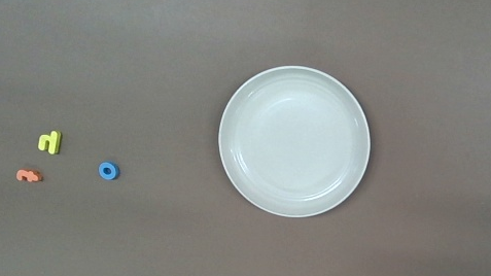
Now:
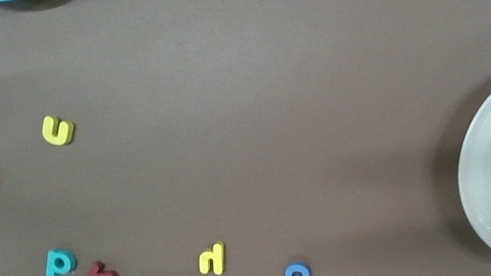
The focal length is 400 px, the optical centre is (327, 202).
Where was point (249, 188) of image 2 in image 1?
[86, 98]
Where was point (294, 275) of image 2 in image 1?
[105, 170]
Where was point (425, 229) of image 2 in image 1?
[202, 164]
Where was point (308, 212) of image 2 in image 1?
[123, 128]
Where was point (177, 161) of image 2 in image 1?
[37, 62]
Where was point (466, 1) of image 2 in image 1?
[255, 15]
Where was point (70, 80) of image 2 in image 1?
out of view
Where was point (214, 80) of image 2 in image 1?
[75, 14]
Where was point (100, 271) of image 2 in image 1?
out of view
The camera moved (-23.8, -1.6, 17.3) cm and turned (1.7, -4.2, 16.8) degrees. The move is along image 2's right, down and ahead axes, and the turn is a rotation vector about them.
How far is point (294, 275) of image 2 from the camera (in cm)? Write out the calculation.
Same point in image 1: (105, 170)
Lens distortion: small
Corrected for the turn = (105, 170) rotated by (-1.7, 4.2, -16.8) degrees = (143, 242)
Disparity in x = 143 − 294 = -151 px
Pixels from centre = 143 − 327 = -184 px
Depth = (focal length × move right − pixels from centre × move ahead) / disparity = (400 × (-23.8) − (-184) × 17.3) / (-151) = (-9520 − (-3183.2)) / (-151) = -6336.8 / (-151) = 42.0 cm
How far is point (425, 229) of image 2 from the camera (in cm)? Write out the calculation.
Same point in image 1: (202, 164)
Lens distortion: small
Corrected for the turn = (202, 164) rotated by (-1.7, 4.2, -16.8) degrees = (229, 209)
Disparity in x = 229 − 425 = -196 px
Pixels from centre = 229 − 327 = -98 px
Depth = (focal length × move right − pixels from centre × move ahead) / disparity = (400 × (-23.8) − (-98) × 17.3) / (-196) = (-9520 − (-1695.4)) / (-196) = -7824.6 / (-196) = 39.9 cm
